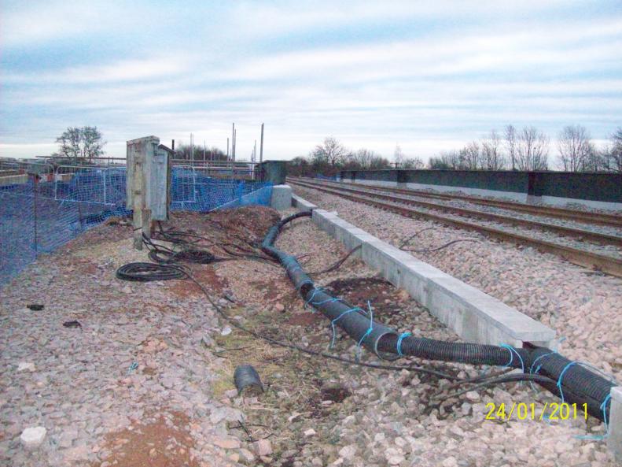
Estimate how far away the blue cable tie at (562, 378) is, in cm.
430.5
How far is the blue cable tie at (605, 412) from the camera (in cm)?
385.5
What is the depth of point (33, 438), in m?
3.834
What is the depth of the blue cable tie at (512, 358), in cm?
473.0
